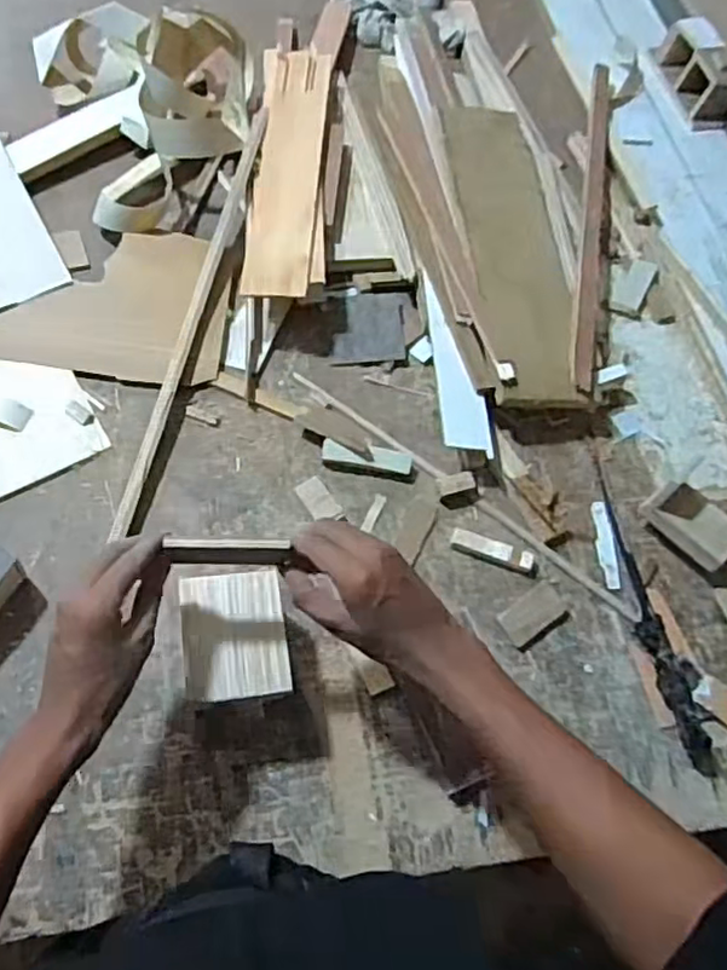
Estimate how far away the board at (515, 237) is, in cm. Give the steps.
Edges: (484, 107), (546, 406)
True size ≈ 32.2 cm
Size in pixels = √((546 − 484)² + (406 − 107)²) = 305 px
Focal length ≈ 750 px
Distance = focal length × true size / size in pixels = 750 × 32.2 / 305 = 79.2 cm
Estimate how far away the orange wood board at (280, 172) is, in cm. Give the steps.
Edges: (301, 50), (272, 296)
True size ≈ 27.0 cm
Size in pixels = √((301 − 272)² + (296 − 50)²) = 248 px
Distance = focal length × true size / size in pixels = 750 × 27.0 / 248 = 81.7 cm
